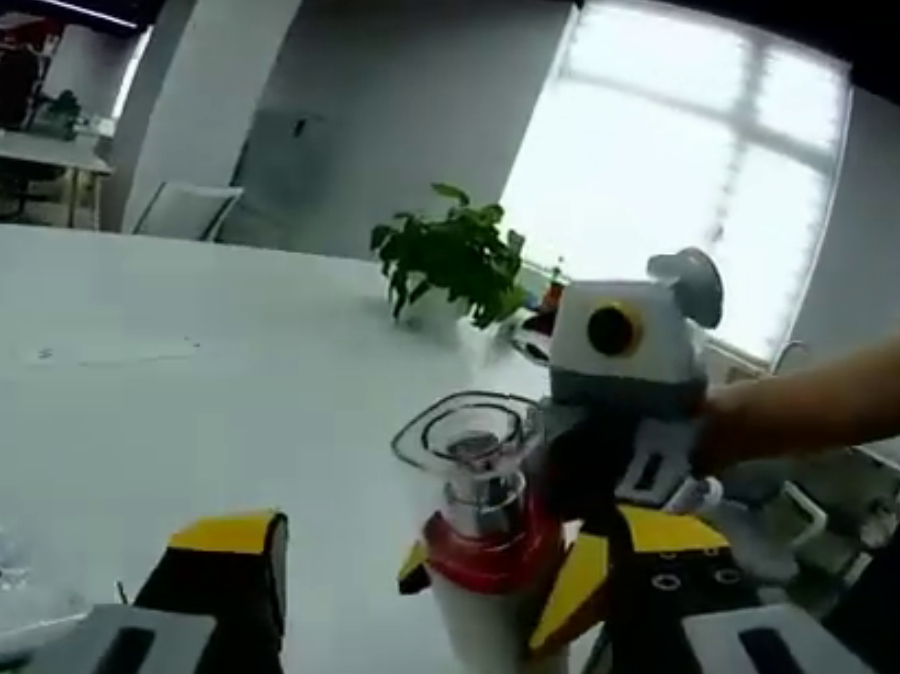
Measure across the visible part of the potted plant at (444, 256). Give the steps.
Real size ≈ 33.4 cm
Endpoints: (381, 259), (519, 254)
Size in pixels = sqrt((519 - 381)^2 + (259 - 254)^2) = 138 px
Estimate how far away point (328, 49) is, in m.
3.297
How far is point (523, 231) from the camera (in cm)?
264.0
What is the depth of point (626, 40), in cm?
231.0
